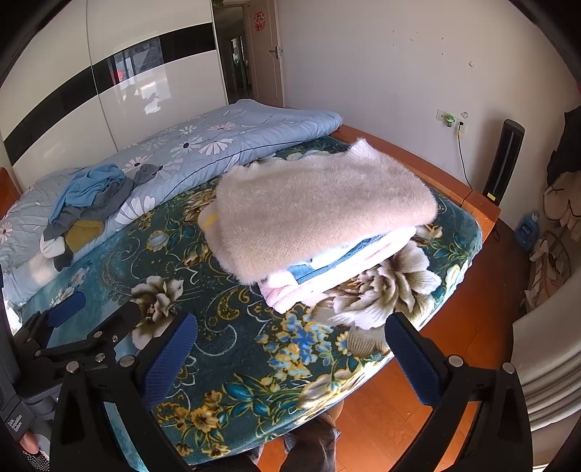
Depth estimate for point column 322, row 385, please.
26.3 cm.
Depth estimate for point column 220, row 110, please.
122.6 cm.
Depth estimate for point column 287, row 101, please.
257.6 cm.
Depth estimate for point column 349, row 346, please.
29.6 cm.
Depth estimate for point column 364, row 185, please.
29.8 cm.
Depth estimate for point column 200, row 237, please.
46.8 cm.
